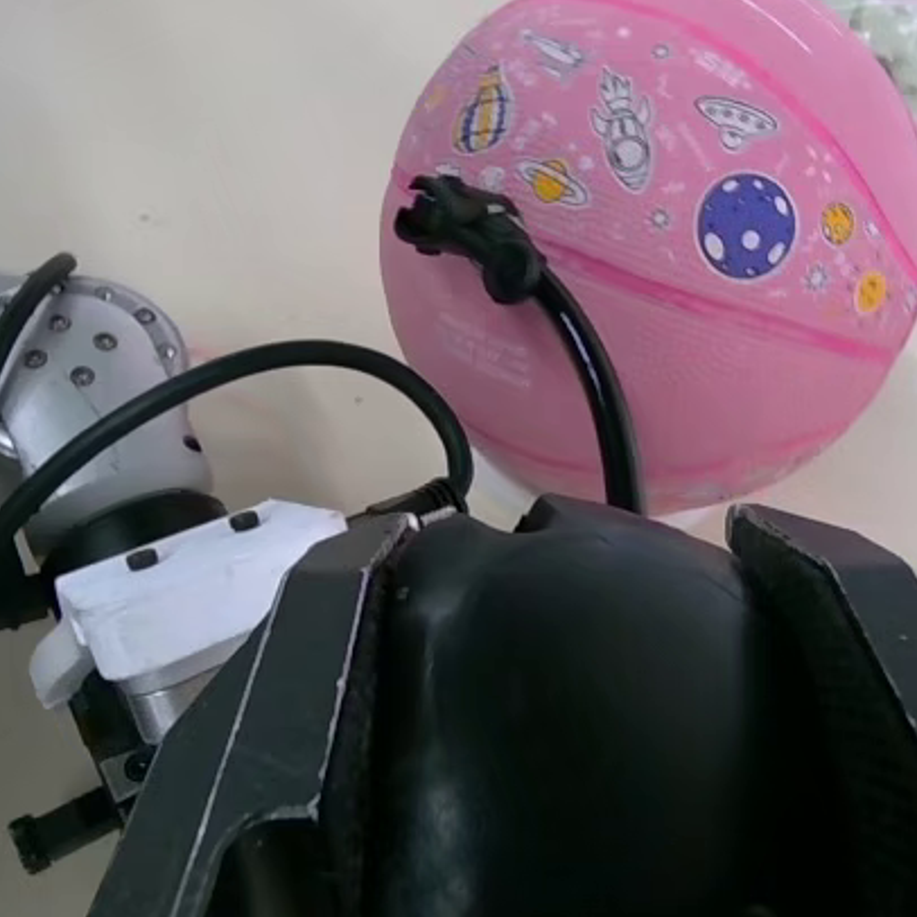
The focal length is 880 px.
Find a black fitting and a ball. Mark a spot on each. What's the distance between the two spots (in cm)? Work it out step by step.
Black fitting: at (455, 220), depth ~ 21.0 cm
Ball: at (705, 154), depth ~ 22.3 cm
Difference in the image plane ~ 6.6 cm
Depth difference = 22.3 - 21.0 = 1.3 cm
Total distance = sqrt(difference in the image plane**2 + depth difference**2) = sqrt(6.6**2 + 1.3**2) = 6.7 cm
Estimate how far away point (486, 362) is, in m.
0.252
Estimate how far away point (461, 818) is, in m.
0.066
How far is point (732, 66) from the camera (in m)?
0.227
